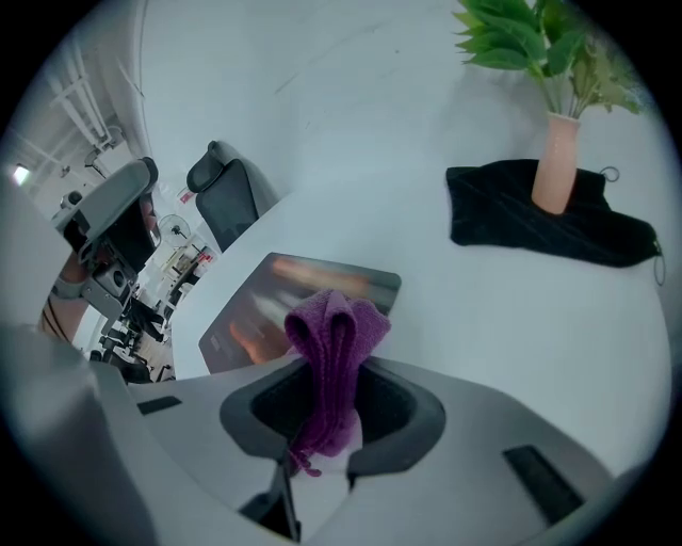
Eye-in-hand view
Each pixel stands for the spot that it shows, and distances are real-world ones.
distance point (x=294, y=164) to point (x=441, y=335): 23.7 inches
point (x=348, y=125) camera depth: 11.7 inches
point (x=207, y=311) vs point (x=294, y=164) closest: point (x=207, y=311)
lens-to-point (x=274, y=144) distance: 17.1 inches
